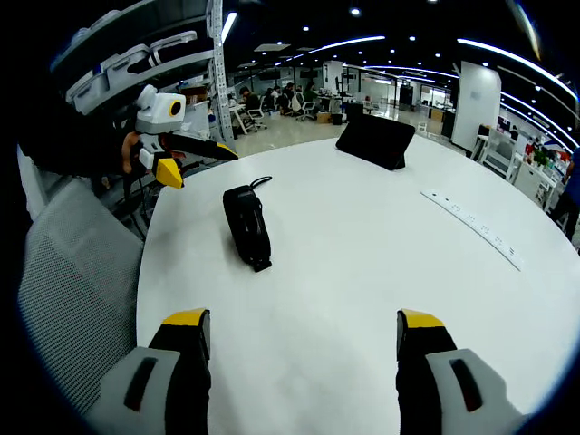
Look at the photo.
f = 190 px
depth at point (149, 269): 24.7 centimeters.
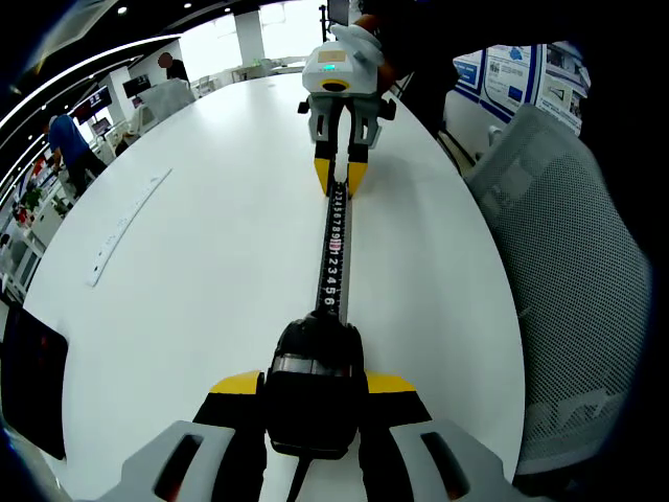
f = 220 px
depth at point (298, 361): 8.5 centimeters.
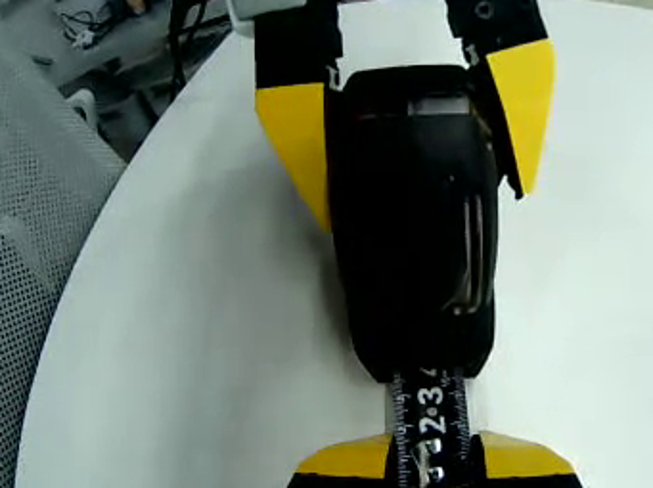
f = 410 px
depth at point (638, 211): 15.2 centimeters.
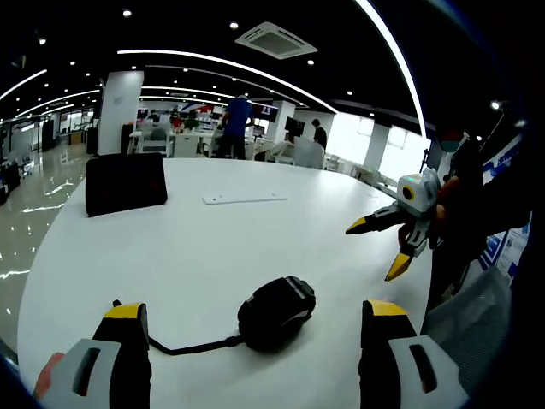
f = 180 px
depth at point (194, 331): 16.5 centimeters.
